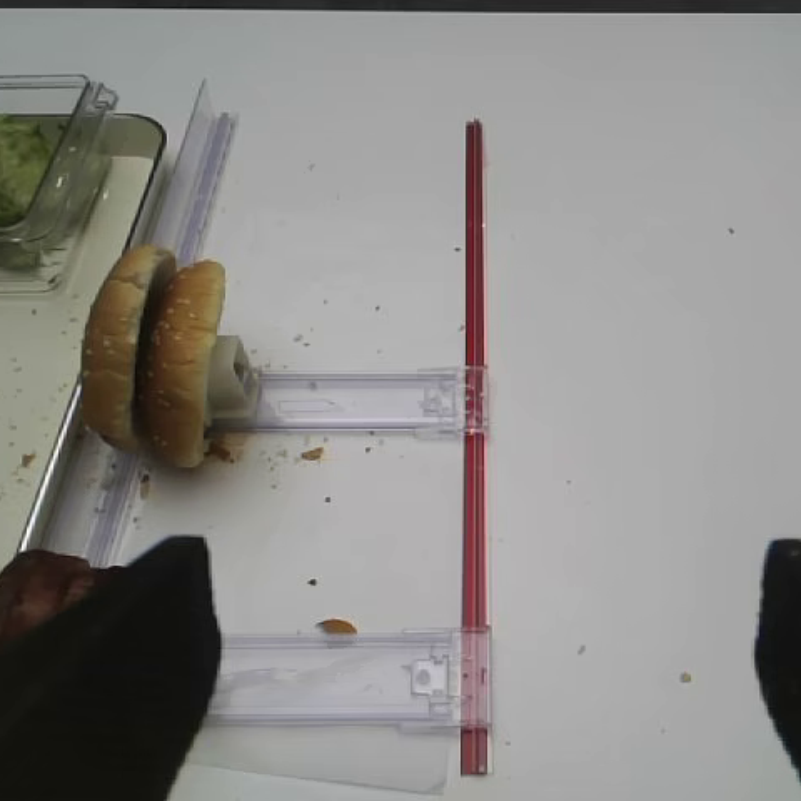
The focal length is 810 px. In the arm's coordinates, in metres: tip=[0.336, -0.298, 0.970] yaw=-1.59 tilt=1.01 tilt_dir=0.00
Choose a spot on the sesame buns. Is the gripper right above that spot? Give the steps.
Sesame buns: pixel (156, 354)
Where the gripper would land: below the picture
Offset right in the picture ≈ -0.137 m
Offset up in the picture ≈ 0.158 m
Picture right, in the arm's axes = (cos(yaw), sin(yaw)) = (cos(-1.59), sin(-1.59)) = (-0.019, -1.000)
Picture up, in the arm's axes = (-sin(yaw), cos(yaw)) = (1.000, -0.019)
Move = offset right × picture right + offset up × picture up = -0.137 × (-0.019, -1.000) + 0.158 × (1.000, -0.019) = (0.161, 0.134) m
New position = tip + move = (0.336, -0.298) + (0.161, 0.134) = (0.497, -0.164) m
Length of the move = √(0.161² + 0.134²) = 0.209 m
Lined up (within 0.02 m)? 0.209 ≥ 0.02, so no
